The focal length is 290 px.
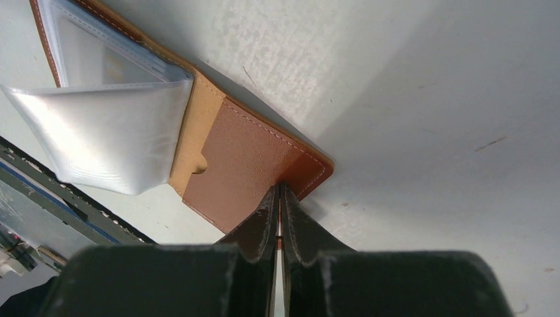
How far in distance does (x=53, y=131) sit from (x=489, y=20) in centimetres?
15.7

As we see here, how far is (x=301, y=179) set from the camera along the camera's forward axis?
137 millimetres

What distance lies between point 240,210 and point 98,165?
0.079 m

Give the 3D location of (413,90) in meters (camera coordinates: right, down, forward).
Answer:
(0.043, -0.022, 0.093)

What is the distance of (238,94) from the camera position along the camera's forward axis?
4.88 inches

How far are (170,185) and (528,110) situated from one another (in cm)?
18.7

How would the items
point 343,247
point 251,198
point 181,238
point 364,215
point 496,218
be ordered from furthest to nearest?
point 181,238 → point 251,198 → point 364,215 → point 496,218 → point 343,247

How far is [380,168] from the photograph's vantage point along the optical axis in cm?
11.9

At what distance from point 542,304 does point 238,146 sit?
160mm

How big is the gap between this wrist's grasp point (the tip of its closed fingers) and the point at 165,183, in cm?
8.5

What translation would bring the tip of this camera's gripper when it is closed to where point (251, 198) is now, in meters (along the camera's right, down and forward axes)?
(-0.016, 0.006, 0.013)

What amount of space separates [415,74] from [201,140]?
0.105 meters

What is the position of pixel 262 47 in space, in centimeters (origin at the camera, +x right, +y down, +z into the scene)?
(-0.7, -4.1, 10.5)

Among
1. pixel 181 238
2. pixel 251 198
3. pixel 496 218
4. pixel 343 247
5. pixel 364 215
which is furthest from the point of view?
pixel 181 238

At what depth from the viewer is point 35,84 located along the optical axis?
0.190 metres

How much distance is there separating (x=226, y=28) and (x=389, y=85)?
0.207 feet

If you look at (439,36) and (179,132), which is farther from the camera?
(179,132)

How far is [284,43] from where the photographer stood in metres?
0.101

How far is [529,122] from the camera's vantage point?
85 mm

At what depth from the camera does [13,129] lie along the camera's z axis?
26.1 centimetres

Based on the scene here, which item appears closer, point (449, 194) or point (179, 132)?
point (449, 194)

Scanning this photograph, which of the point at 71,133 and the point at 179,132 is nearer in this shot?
the point at 71,133

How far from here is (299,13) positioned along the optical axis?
0.303 feet

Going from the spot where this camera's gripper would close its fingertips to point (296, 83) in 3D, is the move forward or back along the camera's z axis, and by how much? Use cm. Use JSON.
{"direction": "back", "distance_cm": 4.0}

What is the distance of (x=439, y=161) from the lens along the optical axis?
0.106 m

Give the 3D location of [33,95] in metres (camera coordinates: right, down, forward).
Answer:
(-0.092, -0.023, 0.104)

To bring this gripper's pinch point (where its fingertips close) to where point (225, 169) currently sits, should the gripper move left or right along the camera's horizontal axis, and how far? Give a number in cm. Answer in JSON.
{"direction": "left", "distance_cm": 2.9}
